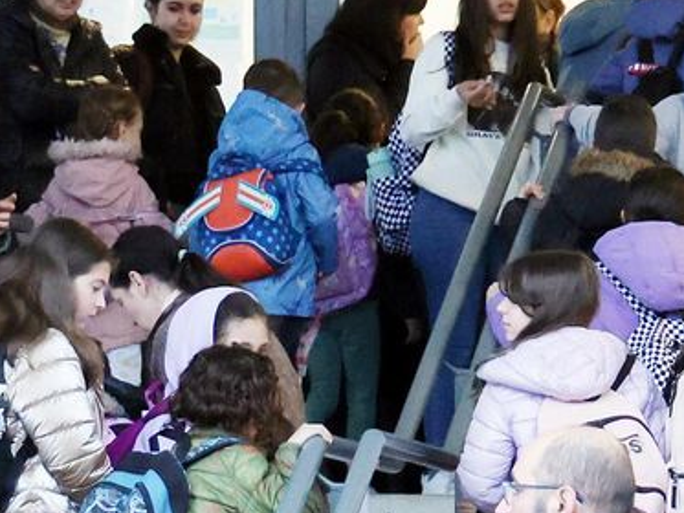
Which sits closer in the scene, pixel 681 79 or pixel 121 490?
pixel 121 490

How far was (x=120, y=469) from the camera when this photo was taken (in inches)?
297

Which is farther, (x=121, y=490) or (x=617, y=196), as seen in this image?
(x=617, y=196)

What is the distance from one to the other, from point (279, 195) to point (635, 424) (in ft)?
7.66

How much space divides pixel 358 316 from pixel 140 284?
1301 millimetres

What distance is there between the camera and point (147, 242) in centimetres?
952

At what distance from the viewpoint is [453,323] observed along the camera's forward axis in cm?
989

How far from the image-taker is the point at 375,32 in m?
12.1

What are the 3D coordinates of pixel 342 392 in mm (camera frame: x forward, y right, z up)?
(10626, 1, -446)

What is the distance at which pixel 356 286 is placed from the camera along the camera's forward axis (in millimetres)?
10427

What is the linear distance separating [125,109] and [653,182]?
6.89 ft

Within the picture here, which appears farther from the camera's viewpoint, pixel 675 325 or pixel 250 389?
pixel 675 325

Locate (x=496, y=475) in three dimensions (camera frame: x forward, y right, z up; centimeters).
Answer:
(813, 39, -55)

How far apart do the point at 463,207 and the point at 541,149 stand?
0.59 meters

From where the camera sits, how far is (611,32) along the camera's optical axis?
37.7ft

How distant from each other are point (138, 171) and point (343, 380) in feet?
3.92

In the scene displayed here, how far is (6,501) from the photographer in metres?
7.67

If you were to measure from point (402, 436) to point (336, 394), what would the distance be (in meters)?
1.77

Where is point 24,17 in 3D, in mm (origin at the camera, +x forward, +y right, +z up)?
(11235, -1095, 827)

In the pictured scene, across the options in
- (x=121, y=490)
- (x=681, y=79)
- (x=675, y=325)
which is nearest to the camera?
(x=121, y=490)

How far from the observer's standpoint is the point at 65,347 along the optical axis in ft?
26.3

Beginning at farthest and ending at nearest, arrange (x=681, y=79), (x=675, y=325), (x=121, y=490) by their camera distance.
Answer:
(x=681, y=79)
(x=675, y=325)
(x=121, y=490)

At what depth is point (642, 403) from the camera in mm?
8362
